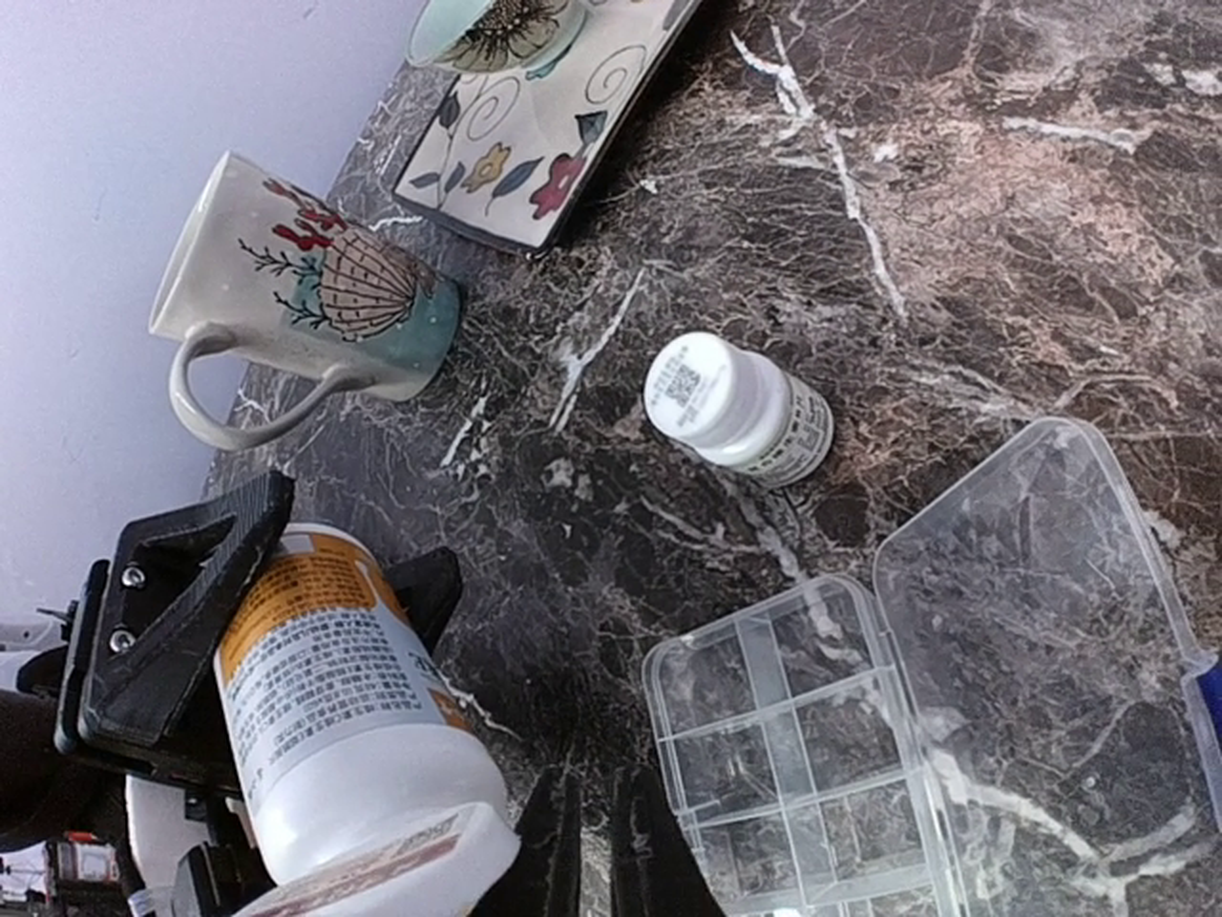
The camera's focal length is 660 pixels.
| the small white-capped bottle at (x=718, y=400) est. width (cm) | 2.8 |
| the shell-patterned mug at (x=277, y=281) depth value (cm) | 24.8 |
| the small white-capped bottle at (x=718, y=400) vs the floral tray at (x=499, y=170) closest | small white-capped bottle |
